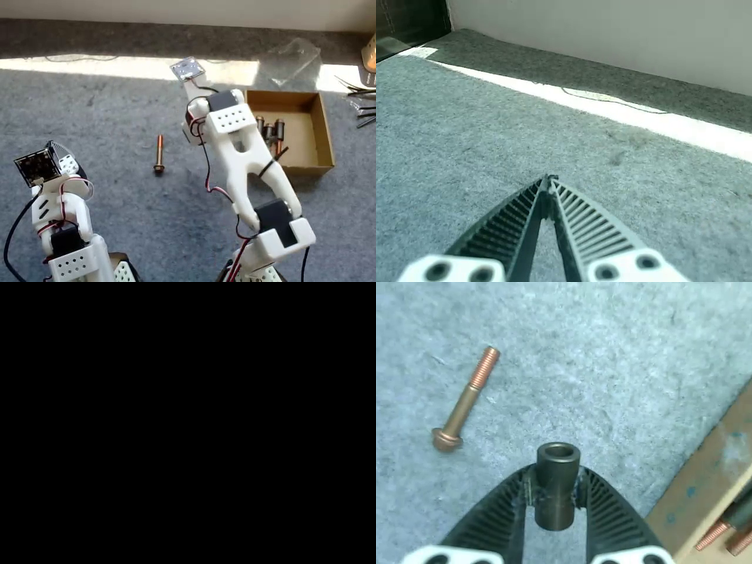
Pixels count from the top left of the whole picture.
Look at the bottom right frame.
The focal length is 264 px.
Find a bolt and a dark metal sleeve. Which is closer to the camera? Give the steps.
Bolt: pixel (465, 399), depth: about 17.2 cm
Dark metal sleeve: pixel (557, 487), depth: about 11.3 cm
Compare the depths: 11.3 < 17.2
Closer to the camera: dark metal sleeve
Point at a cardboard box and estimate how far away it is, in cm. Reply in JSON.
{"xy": [711, 500], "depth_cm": 15.1}
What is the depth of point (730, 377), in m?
0.182
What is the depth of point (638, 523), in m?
0.089
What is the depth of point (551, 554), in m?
0.206
